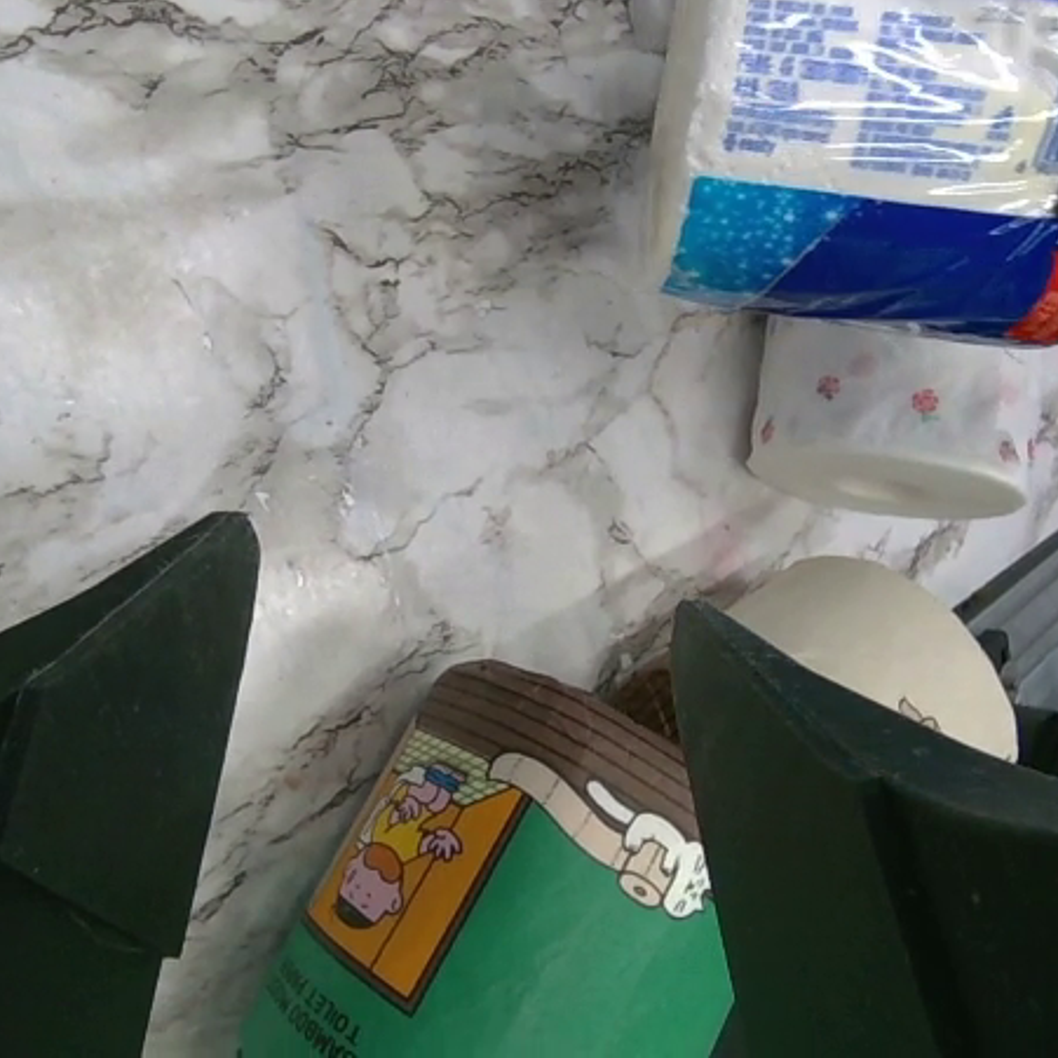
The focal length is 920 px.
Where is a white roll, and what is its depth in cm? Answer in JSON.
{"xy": [883, 423], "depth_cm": 33.5}
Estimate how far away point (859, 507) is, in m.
0.416
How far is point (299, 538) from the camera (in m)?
0.270
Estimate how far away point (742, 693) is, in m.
0.117
